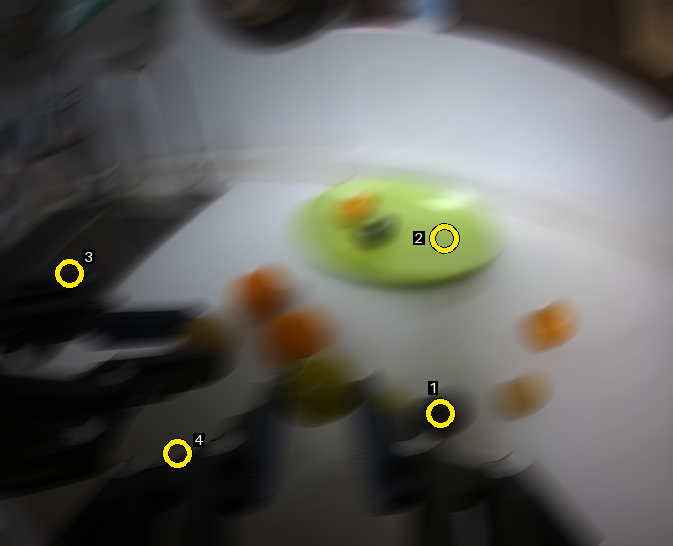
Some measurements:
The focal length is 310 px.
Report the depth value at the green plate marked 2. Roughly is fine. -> 32cm
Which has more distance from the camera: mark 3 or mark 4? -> mark 3
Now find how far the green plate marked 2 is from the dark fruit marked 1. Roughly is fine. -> 21cm
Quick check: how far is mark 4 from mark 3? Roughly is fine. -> 58cm
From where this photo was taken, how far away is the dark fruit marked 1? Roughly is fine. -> 15cm
